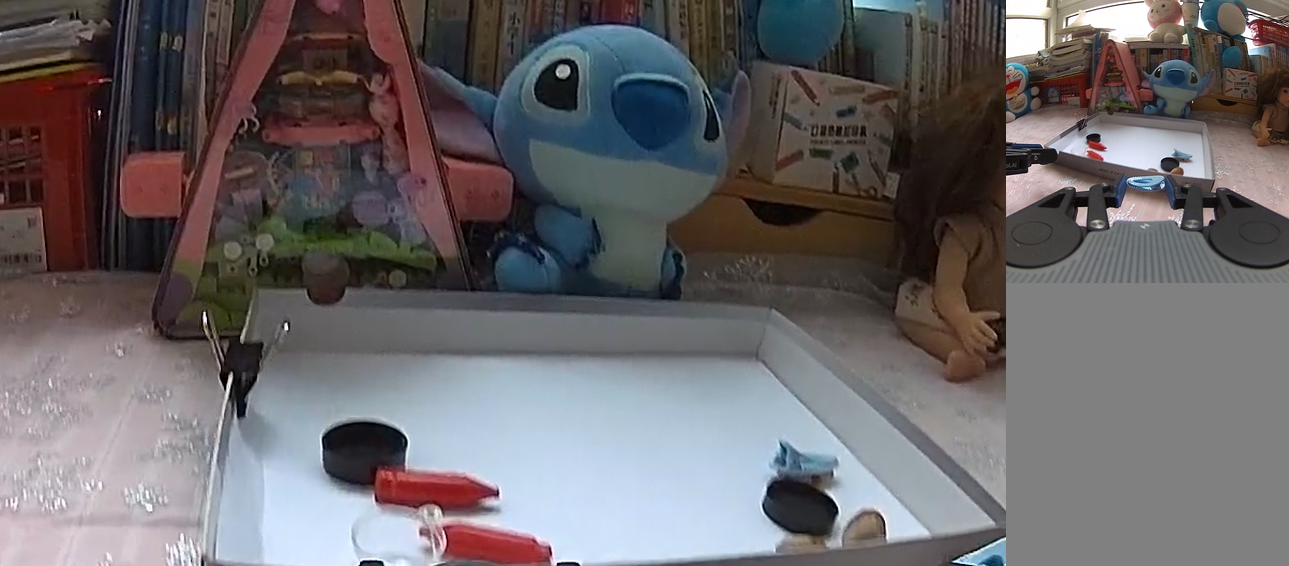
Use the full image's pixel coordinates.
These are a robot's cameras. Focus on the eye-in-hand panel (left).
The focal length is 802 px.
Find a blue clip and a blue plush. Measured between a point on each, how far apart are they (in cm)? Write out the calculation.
Blue clip: pixel (803, 459), depth ≈ 34.1 cm
Blue plush: pixel (614, 144), depth ≈ 42.6 cm
Offset in the image plane ≈ 18.2 cm
Depth offset = 42.6 - 34.1 = 8.5 cm
Straight-line distance = √(offset in the image plane² + depth offset²) = √(18.2² + 8.5²) = 20.1 cm
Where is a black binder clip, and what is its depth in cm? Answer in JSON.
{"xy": [242, 363], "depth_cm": 31.5}
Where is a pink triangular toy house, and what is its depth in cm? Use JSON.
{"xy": [319, 144], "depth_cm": 41.4}
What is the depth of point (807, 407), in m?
0.41
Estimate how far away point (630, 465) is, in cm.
34.4
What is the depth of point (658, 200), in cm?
45.0
